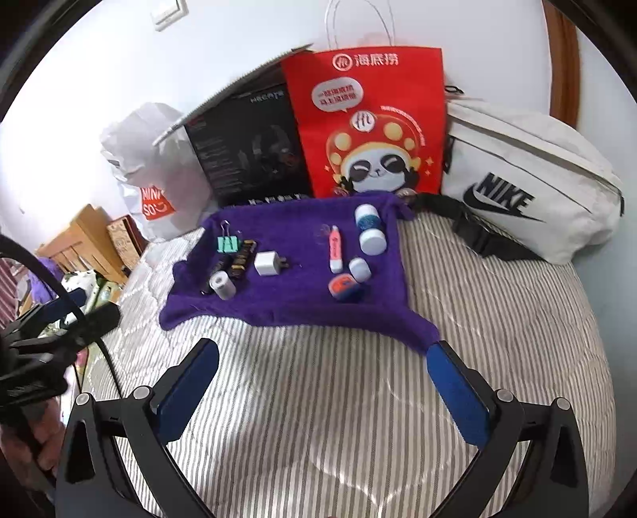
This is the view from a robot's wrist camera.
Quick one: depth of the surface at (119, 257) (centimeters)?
74.7
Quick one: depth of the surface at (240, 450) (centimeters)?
20.2
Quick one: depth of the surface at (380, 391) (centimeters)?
22.7
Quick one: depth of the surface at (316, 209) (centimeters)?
40.4
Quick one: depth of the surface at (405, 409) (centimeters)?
20.8
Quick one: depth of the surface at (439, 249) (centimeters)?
33.4
